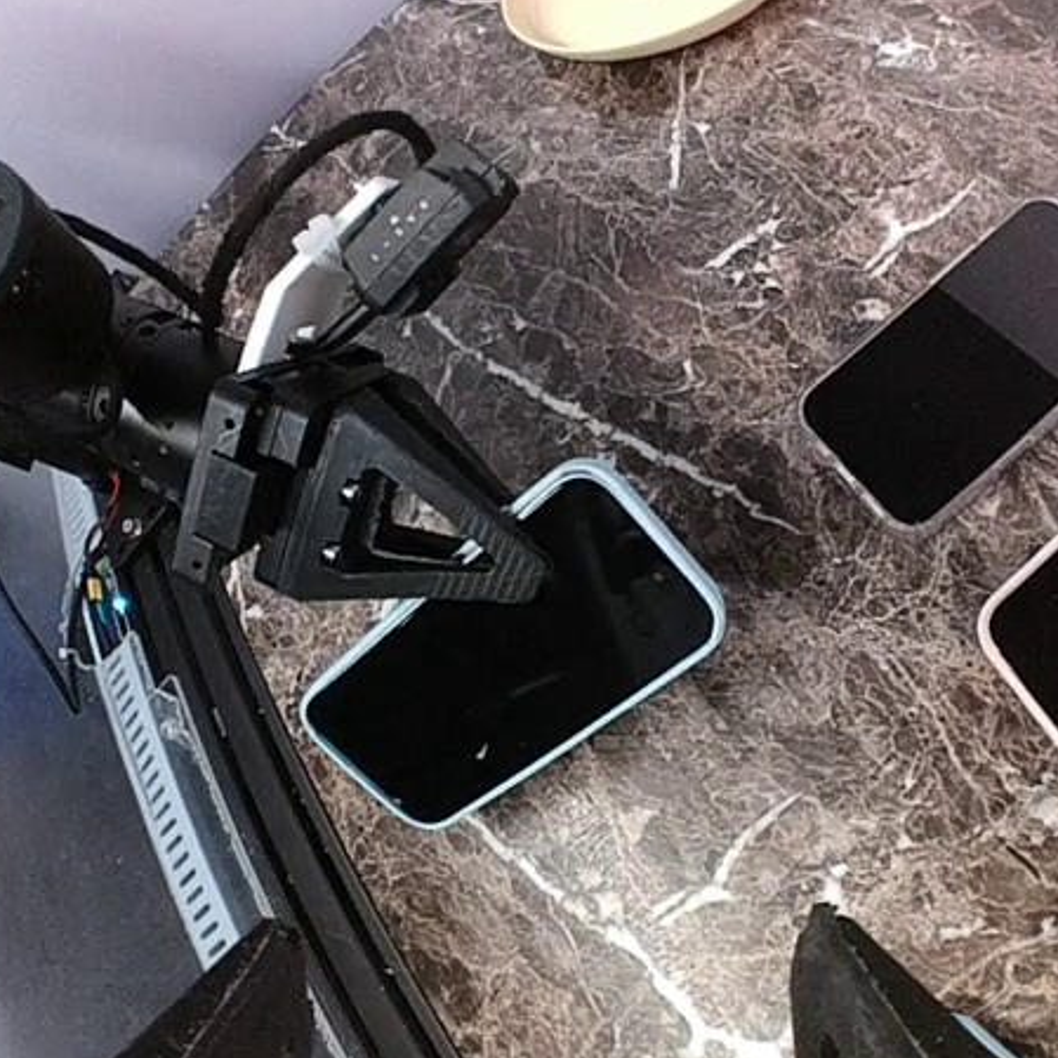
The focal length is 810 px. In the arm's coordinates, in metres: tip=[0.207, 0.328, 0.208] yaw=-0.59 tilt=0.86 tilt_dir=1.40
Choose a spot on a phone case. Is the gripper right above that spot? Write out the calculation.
Phone case: pixel (580, 470)
Spot straight below the gripper: (799, 861)
Error right in the image ≈ -0.045 m
Error up in the image ≈ 0.124 m
Image right, in the arm's axes = (cos(yaw), sin(yaw)) = (cos(-0.59), sin(-0.59)) = (0.831, -0.556)
Image up, in the arm's axes = (-sin(yaw), cos(yaw)) = (0.556, 0.831)
Move = error right × image right + error up × image up = -0.045 × (0.831, -0.556) + 0.124 × (0.556, 0.831) = (0.032, 0.128) m
Target = tip + move = (0.207, 0.328) + (0.032, 0.128) = (0.239, 0.456) m
Length of the move = √(0.032² + 0.128²) = 0.132 m
Lined up (within 0.02 m)? 0.132 ≥ 0.02, so no
